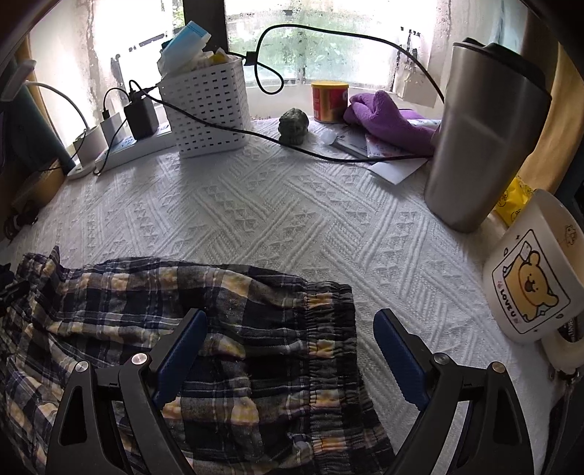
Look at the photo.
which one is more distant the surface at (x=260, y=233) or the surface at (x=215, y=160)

surface at (x=215, y=160)

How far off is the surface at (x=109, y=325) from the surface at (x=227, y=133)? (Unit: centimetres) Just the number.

23.4

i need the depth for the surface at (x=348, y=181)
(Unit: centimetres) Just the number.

20.9

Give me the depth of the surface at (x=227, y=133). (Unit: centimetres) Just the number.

24.6

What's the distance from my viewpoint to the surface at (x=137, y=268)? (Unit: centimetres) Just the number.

13.3

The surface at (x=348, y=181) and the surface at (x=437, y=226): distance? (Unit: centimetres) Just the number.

9.4

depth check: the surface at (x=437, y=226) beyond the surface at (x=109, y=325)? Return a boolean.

true

